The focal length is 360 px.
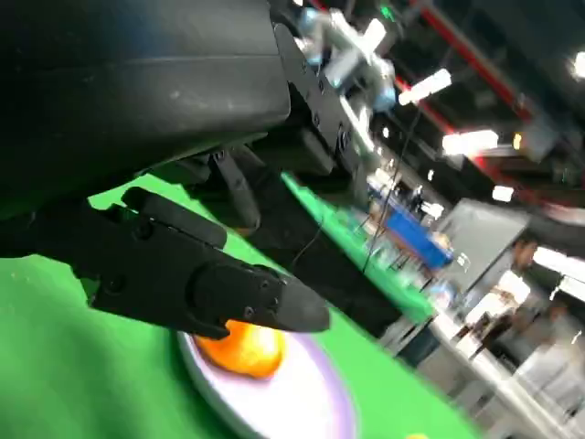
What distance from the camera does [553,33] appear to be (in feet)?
11.539

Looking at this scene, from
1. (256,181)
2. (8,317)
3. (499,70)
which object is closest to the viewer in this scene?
(8,317)

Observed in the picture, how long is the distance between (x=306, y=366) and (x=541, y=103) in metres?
5.133

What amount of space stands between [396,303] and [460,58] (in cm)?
523.5

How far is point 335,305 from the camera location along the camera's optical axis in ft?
3.716

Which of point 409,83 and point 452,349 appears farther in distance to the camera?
point 409,83

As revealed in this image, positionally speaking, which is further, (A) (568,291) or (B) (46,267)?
(A) (568,291)

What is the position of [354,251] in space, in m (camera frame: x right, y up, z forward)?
(0.172, -0.095, 1.096)

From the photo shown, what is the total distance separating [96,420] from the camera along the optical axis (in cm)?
18.5

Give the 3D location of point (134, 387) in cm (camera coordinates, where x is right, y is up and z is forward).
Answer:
(-10.0, -10.3, 21.9)

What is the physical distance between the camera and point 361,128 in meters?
1.757

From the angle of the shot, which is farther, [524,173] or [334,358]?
[524,173]

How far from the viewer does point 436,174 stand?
6.598m

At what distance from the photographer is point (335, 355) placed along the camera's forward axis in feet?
1.642

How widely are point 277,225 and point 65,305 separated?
854 mm

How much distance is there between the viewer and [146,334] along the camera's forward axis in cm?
26.6

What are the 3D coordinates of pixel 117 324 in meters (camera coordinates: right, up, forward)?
(-0.128, -0.074, 0.253)

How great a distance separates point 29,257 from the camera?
248 mm

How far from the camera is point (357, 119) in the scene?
5.907ft

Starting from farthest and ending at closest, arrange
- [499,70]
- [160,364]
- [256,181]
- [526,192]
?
[526,192] → [499,70] → [256,181] → [160,364]

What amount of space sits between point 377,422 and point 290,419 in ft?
0.557

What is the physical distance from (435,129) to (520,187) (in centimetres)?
173.4

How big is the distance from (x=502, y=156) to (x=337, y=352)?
645.1 cm
